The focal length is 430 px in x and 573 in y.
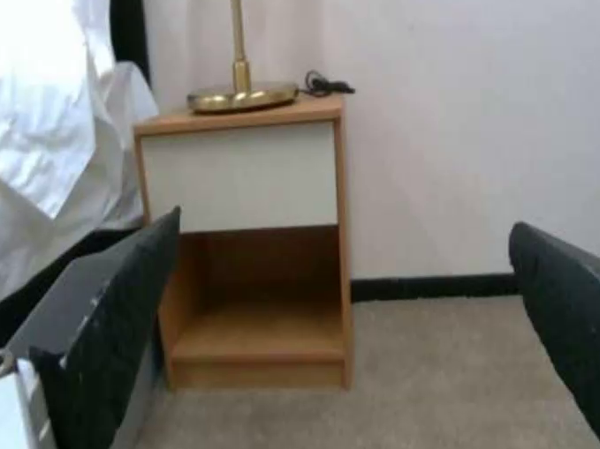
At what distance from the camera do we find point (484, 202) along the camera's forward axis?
109.8 centimetres

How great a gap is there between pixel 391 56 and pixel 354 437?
2.211ft

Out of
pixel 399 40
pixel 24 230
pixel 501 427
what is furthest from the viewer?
pixel 399 40

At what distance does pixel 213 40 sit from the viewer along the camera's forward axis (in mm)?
1095

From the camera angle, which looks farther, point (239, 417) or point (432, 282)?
point (432, 282)

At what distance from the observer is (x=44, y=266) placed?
1.964 ft

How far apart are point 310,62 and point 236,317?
1.664 feet

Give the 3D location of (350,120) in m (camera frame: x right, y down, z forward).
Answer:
(0.129, -0.199, 1.100)

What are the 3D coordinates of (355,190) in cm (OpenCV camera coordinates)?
(14.7, -6.6, 113.4)

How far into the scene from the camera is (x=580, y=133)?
103.4cm

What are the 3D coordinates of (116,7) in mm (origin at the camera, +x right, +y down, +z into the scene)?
(-435, -386, 1032)

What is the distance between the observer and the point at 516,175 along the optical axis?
1073 millimetres

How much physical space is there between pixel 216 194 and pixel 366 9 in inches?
20.45

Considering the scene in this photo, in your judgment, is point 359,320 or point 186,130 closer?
point 186,130

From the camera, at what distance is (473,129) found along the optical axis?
1.064 m

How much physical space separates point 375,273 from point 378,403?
0.363m

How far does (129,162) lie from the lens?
870 mm

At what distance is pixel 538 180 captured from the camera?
1070mm

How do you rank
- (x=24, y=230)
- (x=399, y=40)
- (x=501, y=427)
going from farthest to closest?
1. (x=399, y=40)
2. (x=501, y=427)
3. (x=24, y=230)

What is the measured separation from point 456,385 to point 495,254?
1.200 feet

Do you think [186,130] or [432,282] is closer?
[186,130]

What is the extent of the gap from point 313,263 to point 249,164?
1.311ft

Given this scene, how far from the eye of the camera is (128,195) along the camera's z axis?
863 millimetres
